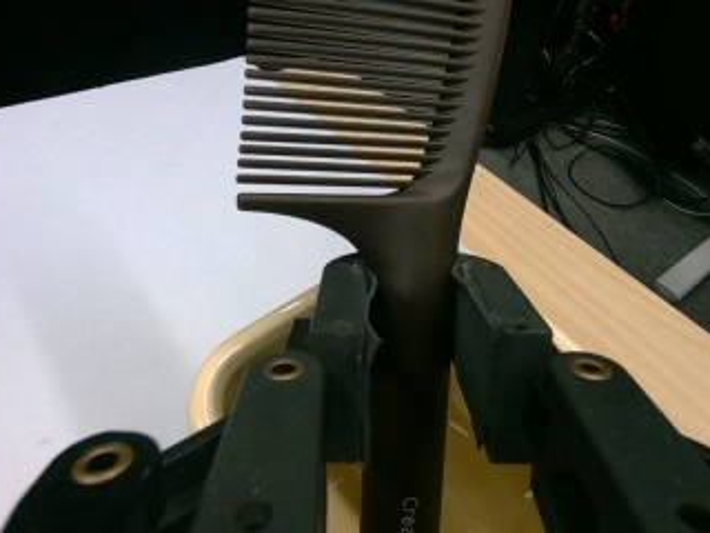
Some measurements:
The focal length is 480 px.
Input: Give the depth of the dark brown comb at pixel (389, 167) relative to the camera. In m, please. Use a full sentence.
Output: The picture puts the dark brown comb at pixel (389, 167) at a depth of 0.098 m.
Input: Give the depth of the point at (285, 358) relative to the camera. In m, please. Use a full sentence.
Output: The picture puts the point at (285, 358) at a depth of 0.074 m.
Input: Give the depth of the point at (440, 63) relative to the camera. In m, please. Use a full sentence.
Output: The picture puts the point at (440, 63) at a depth of 0.096 m.
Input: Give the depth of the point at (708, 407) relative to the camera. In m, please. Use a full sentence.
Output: The picture puts the point at (708, 407) at a depth of 0.257 m.
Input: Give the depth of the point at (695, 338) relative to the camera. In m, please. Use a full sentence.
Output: The picture puts the point at (695, 338) at a depth of 0.289 m.
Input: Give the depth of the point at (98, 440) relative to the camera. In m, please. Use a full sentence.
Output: The picture puts the point at (98, 440) at a depth of 0.062 m.
